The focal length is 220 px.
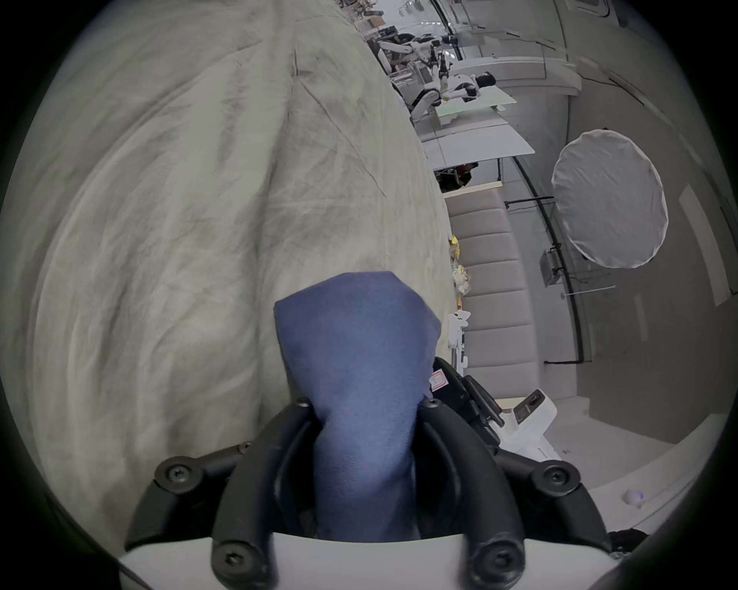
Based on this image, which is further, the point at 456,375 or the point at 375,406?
the point at 456,375

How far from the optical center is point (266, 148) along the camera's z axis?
0.288ft

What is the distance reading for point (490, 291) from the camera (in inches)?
36.56

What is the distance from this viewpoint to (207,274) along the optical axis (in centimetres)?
6.1

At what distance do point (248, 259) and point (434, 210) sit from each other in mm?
708

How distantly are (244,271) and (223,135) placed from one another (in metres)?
0.063

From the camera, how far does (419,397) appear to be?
8.9 centimetres

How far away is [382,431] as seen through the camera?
0.075 meters

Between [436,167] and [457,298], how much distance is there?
2333 millimetres

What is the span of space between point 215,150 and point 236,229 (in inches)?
1.46

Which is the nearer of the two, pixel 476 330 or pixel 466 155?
pixel 476 330

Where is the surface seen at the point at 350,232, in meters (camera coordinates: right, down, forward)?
(-0.014, -0.048, 0.161)

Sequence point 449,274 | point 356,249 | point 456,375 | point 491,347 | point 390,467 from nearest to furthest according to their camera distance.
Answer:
1. point 390,467
2. point 356,249
3. point 456,375
4. point 449,274
5. point 491,347

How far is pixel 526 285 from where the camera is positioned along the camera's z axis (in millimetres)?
860

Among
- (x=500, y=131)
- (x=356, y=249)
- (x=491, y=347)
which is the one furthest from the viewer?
(x=500, y=131)

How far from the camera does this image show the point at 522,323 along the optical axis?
32.52 inches

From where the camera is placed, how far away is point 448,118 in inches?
103.49

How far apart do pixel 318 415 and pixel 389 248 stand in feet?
0.626

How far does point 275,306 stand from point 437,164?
310.8 cm

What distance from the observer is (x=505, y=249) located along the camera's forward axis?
939mm

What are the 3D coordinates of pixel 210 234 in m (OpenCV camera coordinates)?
(-0.057, -0.022, 0.063)

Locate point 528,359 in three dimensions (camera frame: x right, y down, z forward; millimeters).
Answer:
(696, 279, 771)

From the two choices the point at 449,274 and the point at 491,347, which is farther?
the point at 491,347
